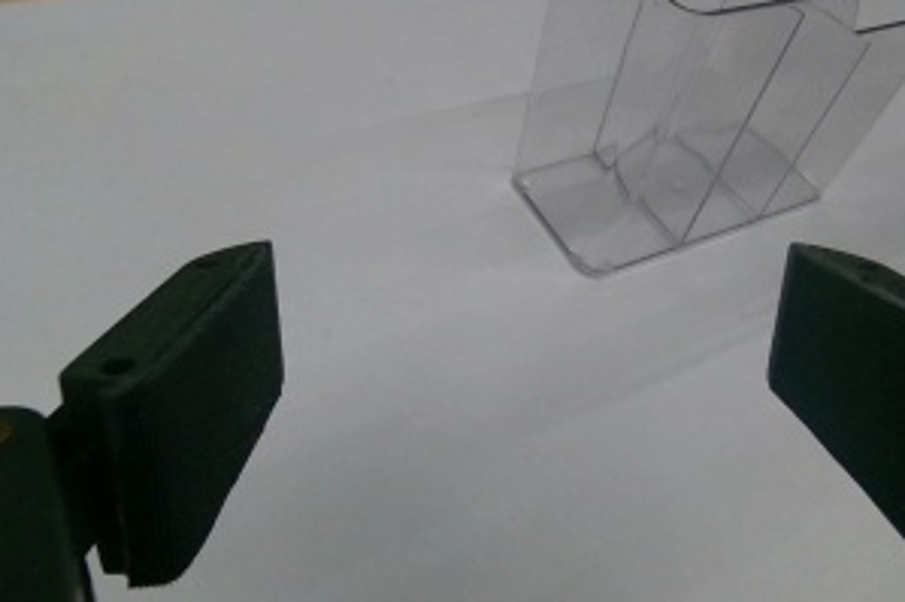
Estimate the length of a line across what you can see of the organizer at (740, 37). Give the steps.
Real size ≈ 12.7 cm
Opposite edges: (531, 93), (891, 93)
Size in the image = 891 − 531 = 360 px
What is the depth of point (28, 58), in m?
0.27
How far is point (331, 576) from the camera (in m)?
0.16
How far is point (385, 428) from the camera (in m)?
0.18
